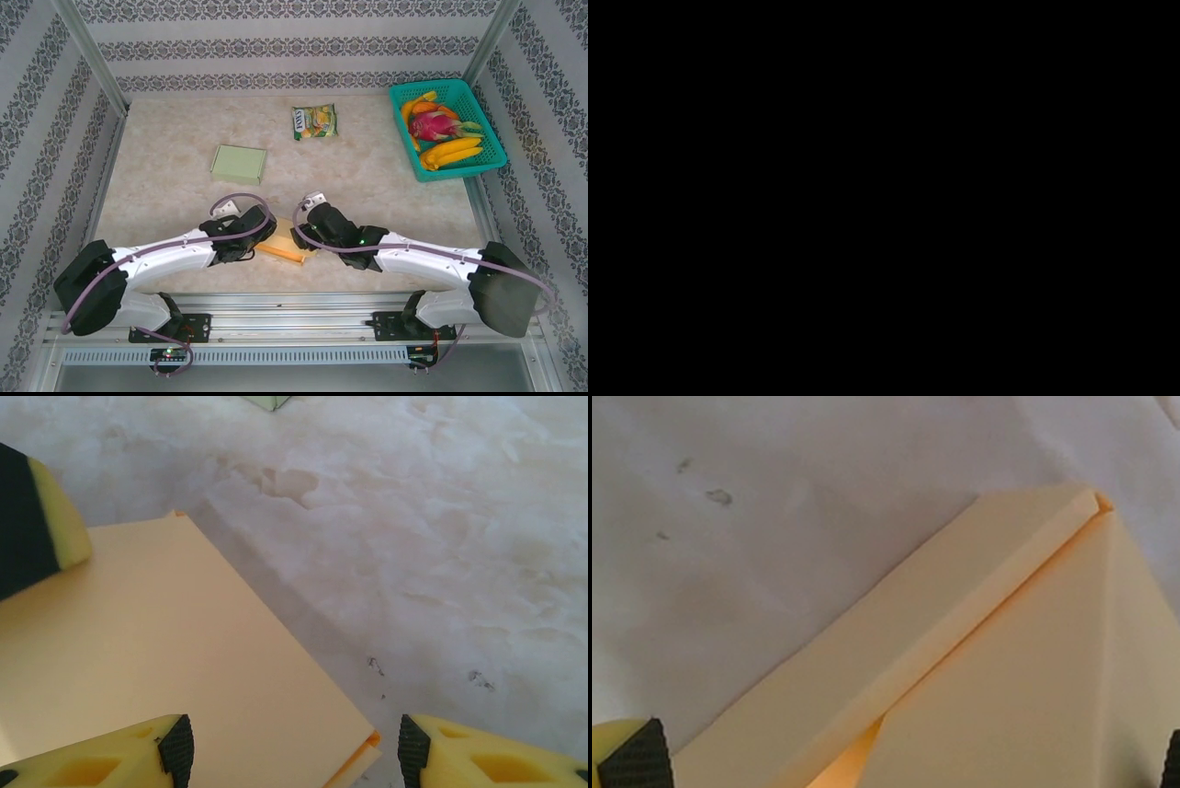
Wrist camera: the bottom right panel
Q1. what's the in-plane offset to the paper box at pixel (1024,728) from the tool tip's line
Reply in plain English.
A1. The move is 1.5 cm right and 0.2 cm up.

